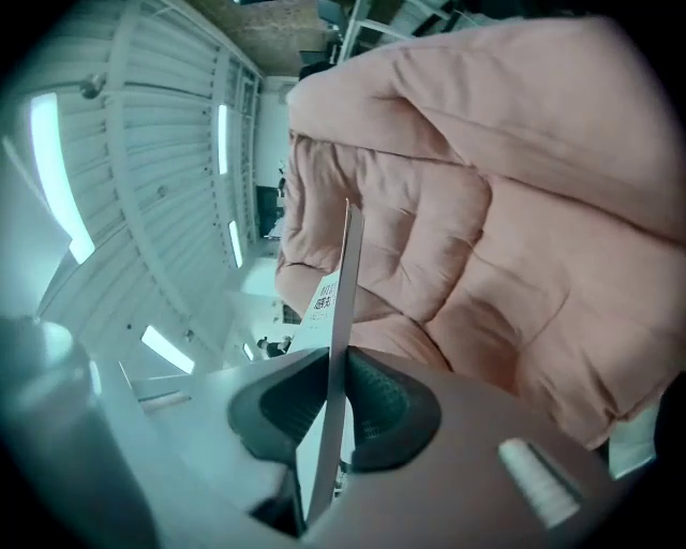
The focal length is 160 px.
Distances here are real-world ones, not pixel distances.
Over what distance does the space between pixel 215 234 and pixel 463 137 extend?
4.18 meters

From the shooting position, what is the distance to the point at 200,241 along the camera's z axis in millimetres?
2574

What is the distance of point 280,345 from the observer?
9.277 ft

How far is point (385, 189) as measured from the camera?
32.4 centimetres

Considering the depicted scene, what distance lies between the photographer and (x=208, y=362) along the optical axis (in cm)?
279.6

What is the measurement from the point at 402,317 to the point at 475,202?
0.963 feet

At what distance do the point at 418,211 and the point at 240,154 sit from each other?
14.911 feet

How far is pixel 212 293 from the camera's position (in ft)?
10.26

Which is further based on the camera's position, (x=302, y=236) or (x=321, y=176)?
(x=302, y=236)

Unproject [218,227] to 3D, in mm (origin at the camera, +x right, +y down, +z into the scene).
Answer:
(-2734, -933, 3129)

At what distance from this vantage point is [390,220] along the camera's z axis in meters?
0.35

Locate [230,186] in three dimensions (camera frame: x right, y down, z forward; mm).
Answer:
(-2571, -1978, 3209)

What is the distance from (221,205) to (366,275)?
390.8 centimetres

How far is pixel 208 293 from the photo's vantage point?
9.684ft

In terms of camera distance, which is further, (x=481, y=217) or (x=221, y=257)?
(x=221, y=257)

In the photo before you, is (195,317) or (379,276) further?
(195,317)

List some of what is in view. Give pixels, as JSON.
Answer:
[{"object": "pink seat", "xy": [515, 246]}]

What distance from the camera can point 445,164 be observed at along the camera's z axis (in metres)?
0.24
